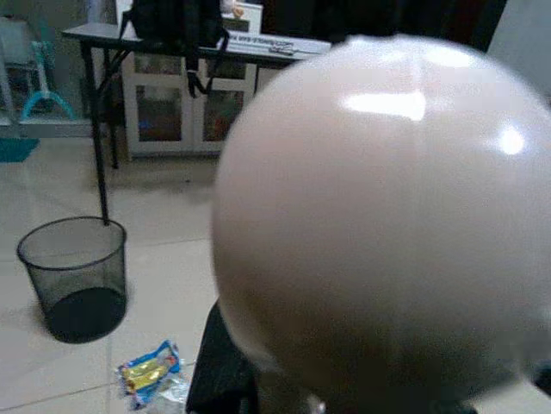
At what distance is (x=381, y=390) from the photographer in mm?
69

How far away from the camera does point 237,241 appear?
0.077 meters

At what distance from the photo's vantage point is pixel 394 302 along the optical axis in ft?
0.202

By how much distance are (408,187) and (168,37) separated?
1.095 m

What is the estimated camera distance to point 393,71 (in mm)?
71

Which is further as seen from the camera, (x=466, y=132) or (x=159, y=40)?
(x=159, y=40)

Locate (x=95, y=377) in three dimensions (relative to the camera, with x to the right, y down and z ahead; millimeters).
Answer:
(-397, 375, 772)

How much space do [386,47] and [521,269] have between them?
0.051 meters

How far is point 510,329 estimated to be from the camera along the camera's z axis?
6.6 centimetres

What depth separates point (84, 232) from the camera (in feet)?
2.985

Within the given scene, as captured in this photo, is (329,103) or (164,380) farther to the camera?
(164,380)

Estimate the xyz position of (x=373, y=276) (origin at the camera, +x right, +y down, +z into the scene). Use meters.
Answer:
(0.017, 0.012, 0.061)

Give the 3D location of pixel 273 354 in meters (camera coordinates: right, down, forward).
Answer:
(-0.001, 0.034, 0.081)

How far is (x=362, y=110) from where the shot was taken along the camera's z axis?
0.066 metres

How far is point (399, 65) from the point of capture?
7.1 cm

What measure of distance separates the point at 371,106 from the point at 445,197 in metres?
0.021

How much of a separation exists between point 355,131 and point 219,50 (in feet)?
3.650

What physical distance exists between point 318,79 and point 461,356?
0.201 ft

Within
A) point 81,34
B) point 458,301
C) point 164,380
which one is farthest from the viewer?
point 81,34

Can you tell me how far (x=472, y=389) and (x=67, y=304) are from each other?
910 mm

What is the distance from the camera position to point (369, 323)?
0.210 ft

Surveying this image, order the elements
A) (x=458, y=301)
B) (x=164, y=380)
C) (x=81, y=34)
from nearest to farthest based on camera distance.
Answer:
(x=458, y=301), (x=164, y=380), (x=81, y=34)
